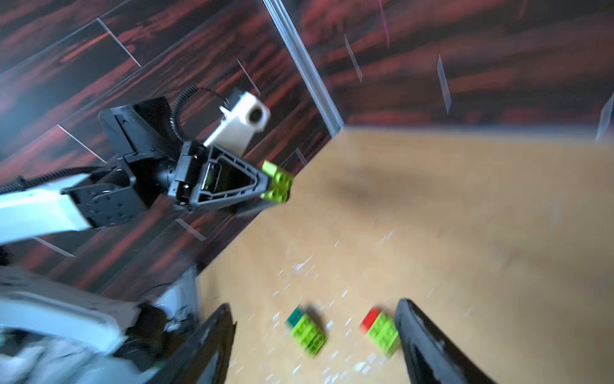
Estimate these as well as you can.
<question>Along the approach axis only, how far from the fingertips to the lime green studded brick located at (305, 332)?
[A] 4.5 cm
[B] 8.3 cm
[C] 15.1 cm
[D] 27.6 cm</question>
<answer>C</answer>
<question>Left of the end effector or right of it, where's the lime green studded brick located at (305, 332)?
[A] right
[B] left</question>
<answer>B</answer>
